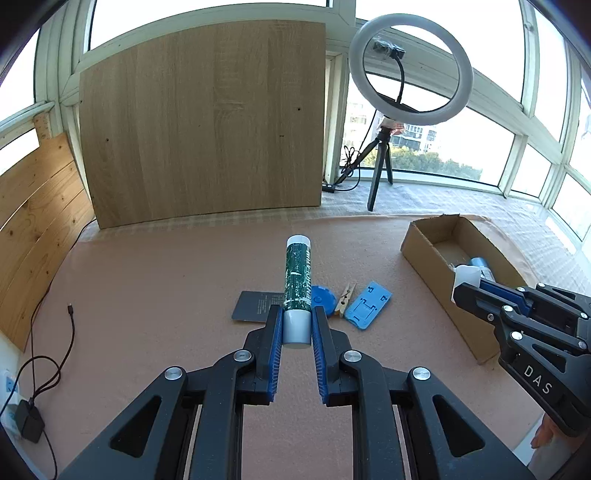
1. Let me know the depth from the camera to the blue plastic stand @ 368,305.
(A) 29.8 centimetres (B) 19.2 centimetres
(A) 29.8 centimetres
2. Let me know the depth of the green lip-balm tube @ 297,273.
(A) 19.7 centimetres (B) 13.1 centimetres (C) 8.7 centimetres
(B) 13.1 centimetres
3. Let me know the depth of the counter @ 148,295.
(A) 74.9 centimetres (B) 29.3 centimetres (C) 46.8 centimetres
(B) 29.3 centimetres
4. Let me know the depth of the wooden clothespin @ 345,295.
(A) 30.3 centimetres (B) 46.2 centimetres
(A) 30.3 centimetres
